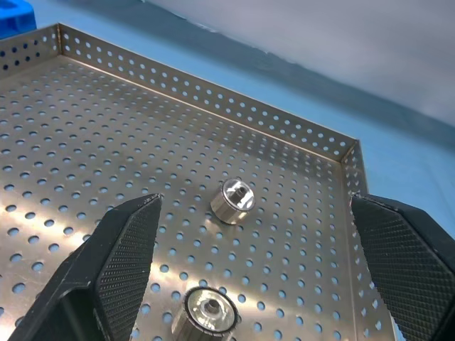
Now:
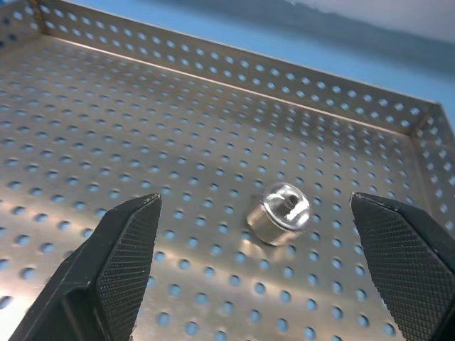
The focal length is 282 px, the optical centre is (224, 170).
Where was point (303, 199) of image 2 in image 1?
[249, 191]
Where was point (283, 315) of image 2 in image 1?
[229, 268]
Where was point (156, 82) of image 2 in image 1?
[150, 102]
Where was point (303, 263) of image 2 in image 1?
[247, 239]
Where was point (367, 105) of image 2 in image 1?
[309, 136]
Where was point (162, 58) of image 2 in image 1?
[156, 85]
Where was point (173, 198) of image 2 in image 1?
[157, 186]
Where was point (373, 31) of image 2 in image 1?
[327, 82]
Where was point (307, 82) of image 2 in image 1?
[266, 114]
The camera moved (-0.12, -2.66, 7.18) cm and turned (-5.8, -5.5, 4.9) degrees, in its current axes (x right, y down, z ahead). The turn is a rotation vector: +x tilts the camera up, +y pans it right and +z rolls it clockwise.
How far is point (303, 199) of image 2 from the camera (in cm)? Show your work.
In image 1: (249, 191)
Lens distortion: small
With the camera's turn undone = (249, 191) rotated by (5.8, 5.5, -4.9) degrees = (277, 159)
Shift in y = 159 − 199 = -40 px
Pixels from centre = 159 − 170 = -11 px
Depth = (focal length × move down − pixels from centre × move ahead) ÷ shift = (282 × (-2.66) − (-11) × 7.18) ÷ (-40) = (-750.12 − (-78.98)) ÷ (-40) = -671.14 ÷ (-40) = 16.8 cm
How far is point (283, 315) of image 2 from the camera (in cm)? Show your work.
In image 1: (229, 268)
Lens distortion: small
With the camera's turn undone = (229, 268) rotated by (5.8, 5.5, -4.9) degrees = (263, 236)
Shift in y = 236 − 315 = -79 px
Pixels from centre = 236 − 170 = 66 px
Depth = (focal length × move down − pixels from centre × move ahead) ÷ shift = (282 × (-2.66) − 66 × 7.18) ÷ (-79) = (-750.12 − 473.88) ÷ (-79) = -1224 ÷ (-79) = 15.5 cm
